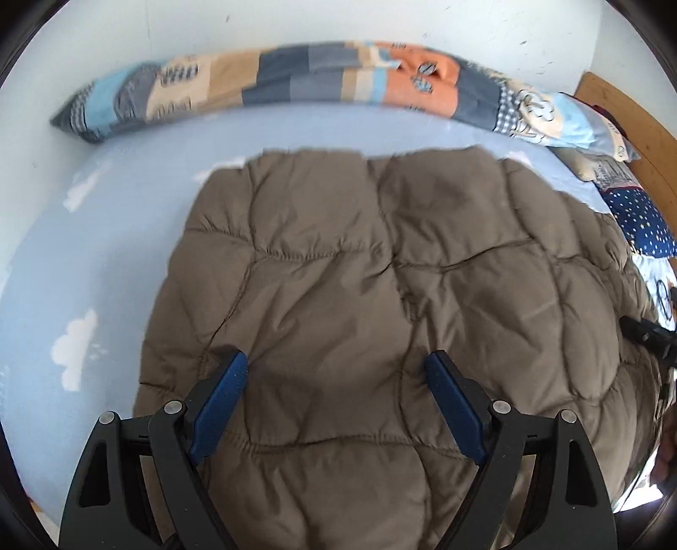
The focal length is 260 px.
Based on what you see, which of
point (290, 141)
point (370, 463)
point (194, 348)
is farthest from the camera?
point (290, 141)

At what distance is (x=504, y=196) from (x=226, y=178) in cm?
18.4

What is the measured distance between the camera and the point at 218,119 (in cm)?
43.4

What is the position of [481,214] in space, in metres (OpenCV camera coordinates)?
(0.084, -0.039, 0.129)

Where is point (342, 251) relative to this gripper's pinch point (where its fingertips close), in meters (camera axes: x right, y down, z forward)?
(0.003, -0.051, 0.001)

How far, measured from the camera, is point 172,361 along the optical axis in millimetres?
101

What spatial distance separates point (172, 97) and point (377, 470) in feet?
2.259

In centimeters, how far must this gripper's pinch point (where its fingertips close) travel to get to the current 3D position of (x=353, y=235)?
6.0

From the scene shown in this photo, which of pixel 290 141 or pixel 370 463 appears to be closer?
pixel 370 463

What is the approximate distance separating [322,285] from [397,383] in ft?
0.183

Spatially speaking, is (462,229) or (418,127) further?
(418,127)

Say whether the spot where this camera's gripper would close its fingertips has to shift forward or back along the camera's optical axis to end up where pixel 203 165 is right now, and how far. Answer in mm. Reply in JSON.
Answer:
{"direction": "forward", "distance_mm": 204}

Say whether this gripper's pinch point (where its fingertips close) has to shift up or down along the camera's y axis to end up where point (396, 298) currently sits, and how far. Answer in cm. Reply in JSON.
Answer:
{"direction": "up", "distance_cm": 2.7}

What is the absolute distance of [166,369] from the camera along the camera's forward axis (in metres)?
0.100

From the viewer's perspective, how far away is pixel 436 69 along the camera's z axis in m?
0.403

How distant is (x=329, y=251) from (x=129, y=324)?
0.217m

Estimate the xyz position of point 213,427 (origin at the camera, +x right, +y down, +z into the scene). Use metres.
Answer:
(-0.039, 0.046, 0.067)

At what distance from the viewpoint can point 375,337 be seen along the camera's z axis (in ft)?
0.359

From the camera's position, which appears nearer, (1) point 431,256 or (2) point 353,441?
(2) point 353,441

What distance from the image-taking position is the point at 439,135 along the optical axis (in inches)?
16.84

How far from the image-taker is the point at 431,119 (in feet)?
1.527

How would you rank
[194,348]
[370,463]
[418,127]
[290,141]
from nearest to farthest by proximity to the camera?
1. [370,463]
2. [194,348]
3. [290,141]
4. [418,127]

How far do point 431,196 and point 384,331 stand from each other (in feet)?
0.275

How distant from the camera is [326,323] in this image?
0.365ft

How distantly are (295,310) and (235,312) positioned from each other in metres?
0.030

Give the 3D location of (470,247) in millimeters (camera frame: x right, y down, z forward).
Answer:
(72, -19, 126)

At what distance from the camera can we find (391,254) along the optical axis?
0.134 metres
